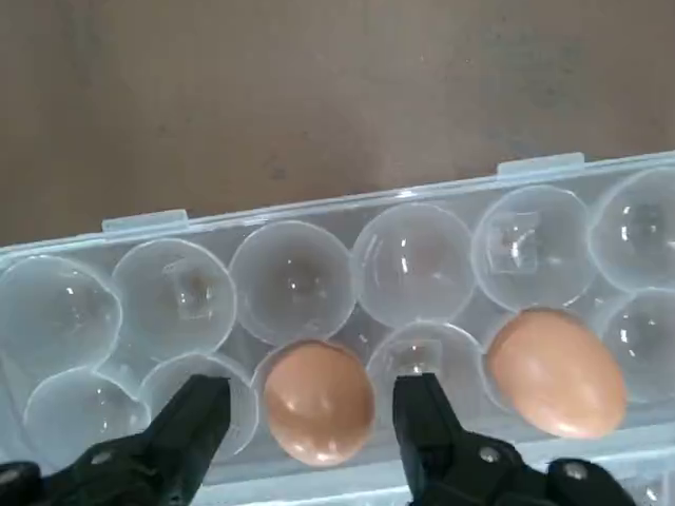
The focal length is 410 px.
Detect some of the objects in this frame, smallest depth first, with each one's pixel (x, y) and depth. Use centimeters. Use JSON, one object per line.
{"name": "brown egg", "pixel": [319, 397], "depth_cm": 14.1}
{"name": "brown egg", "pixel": [553, 369], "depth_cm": 14.8}
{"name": "clear plastic egg carton", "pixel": [100, 330], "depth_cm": 16.9}

